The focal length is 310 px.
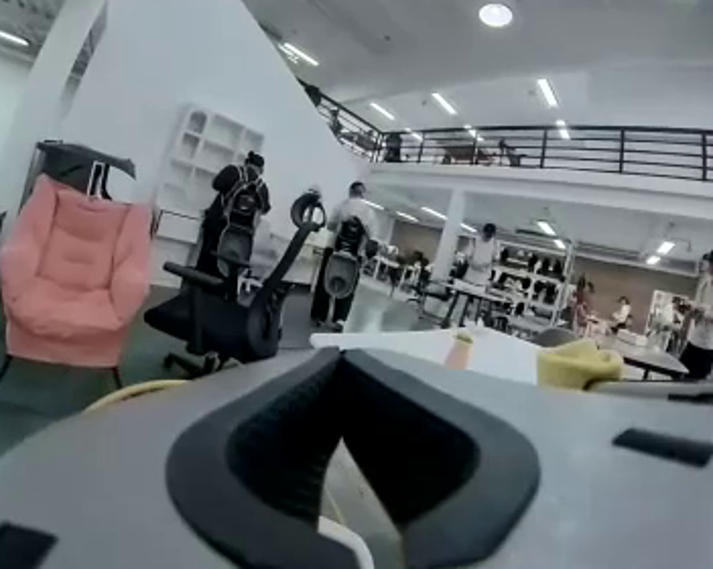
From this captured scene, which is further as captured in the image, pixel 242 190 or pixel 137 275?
pixel 242 190

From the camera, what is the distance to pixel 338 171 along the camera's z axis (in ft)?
15.156

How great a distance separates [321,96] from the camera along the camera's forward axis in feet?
19.174

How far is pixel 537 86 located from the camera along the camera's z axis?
565.1 centimetres

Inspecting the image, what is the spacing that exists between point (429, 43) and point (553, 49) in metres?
2.914

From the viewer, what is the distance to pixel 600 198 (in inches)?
152.01

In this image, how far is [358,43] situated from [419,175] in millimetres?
4194

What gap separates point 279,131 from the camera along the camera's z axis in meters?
3.607

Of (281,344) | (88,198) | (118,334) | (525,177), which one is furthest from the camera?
(525,177)

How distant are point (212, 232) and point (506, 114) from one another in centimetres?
821.2

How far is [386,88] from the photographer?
7.112 metres

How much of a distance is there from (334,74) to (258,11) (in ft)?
9.678

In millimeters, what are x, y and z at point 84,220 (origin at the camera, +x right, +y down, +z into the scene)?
(-1370, -239, 1193)

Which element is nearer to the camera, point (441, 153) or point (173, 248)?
point (173, 248)

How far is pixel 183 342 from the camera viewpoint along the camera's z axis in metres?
1.972

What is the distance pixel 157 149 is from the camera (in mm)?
2615

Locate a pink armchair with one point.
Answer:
[74,277]

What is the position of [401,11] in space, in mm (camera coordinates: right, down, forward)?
(1117, -5996, 4986)
